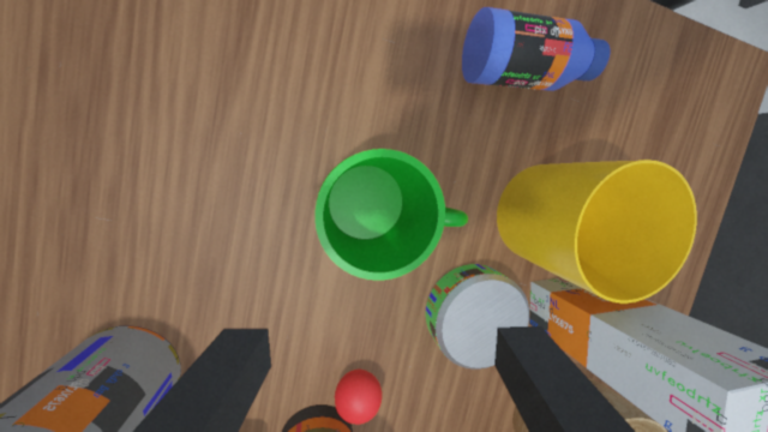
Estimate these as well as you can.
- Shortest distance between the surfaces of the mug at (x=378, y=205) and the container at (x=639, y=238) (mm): 50
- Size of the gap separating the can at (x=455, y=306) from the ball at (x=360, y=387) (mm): 59
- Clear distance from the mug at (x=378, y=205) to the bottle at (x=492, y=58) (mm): 83
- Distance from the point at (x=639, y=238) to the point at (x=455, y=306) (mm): 152
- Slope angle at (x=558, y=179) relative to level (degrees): 88
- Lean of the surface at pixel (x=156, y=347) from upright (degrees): 0
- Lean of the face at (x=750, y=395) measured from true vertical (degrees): 89
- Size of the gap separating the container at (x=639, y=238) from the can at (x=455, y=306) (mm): 22
